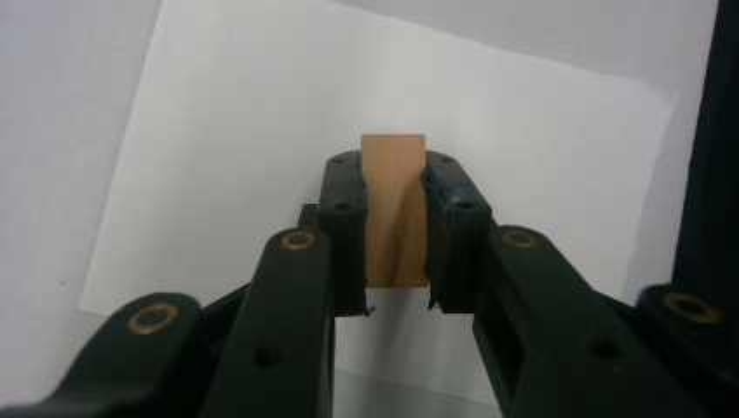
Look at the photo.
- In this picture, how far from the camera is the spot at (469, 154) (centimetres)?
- 11.1 centimetres.
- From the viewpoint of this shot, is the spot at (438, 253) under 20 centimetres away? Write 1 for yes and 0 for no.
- 1
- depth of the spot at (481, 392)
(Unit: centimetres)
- Roughly 10.7 centimetres from the viewpoint.
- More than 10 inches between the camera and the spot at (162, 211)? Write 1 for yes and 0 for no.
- 0
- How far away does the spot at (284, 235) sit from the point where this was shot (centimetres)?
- That's 7.7 centimetres.
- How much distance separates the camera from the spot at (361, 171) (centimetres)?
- Its depth is about 9.5 centimetres.
